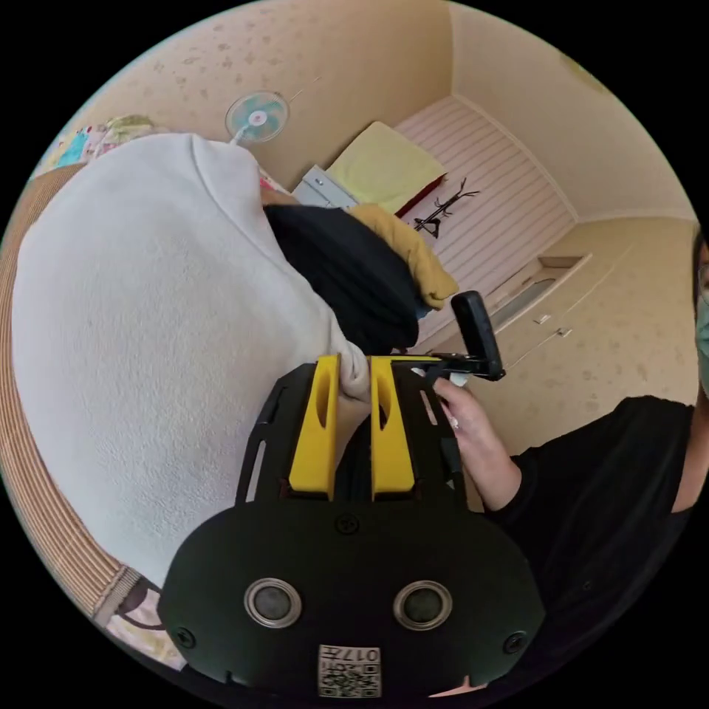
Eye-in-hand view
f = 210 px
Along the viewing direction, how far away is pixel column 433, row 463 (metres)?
about 0.067 m
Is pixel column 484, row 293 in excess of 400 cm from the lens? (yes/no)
no
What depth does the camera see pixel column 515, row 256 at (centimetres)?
about 190.3 cm
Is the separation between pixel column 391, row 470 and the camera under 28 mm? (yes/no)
no
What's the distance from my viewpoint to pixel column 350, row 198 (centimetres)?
about 162.0 cm
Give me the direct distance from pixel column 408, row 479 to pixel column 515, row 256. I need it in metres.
about 2.960 m
